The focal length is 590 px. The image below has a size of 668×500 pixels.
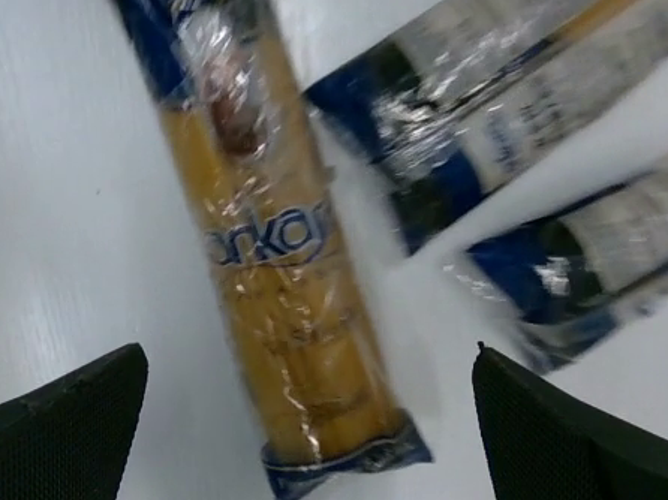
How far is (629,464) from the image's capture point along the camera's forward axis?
0.243 ft

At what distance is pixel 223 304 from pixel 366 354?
0.07 meters

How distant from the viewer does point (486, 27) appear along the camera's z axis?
0.24 metres

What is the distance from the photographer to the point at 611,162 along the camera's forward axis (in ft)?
0.93

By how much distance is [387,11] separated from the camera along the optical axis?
10.06 inches

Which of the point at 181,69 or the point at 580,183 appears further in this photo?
the point at 580,183

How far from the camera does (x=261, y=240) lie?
237 millimetres

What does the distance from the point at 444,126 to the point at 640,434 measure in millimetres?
174

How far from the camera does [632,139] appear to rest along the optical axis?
283 mm

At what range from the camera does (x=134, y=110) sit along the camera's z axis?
251 millimetres

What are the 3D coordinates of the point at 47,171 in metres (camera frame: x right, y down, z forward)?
(-0.122, -0.033, 0.251)

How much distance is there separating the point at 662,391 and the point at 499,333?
105 millimetres

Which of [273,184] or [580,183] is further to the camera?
[580,183]

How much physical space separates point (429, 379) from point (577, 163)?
0.13 metres

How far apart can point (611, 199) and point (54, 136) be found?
24.5 centimetres

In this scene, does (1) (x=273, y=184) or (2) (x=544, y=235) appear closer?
(1) (x=273, y=184)

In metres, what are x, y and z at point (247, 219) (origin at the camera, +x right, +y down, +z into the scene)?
(-0.034, -0.012, 0.236)

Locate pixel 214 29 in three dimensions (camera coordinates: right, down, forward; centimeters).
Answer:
(-4.3, -7.9, 21.3)

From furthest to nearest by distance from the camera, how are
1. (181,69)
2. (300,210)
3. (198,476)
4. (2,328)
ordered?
(198,476) > (2,328) > (300,210) > (181,69)

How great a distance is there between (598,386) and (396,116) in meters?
0.19

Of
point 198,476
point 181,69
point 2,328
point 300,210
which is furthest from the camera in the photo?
point 198,476

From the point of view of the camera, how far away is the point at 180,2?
211mm

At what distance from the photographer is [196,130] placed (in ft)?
0.74
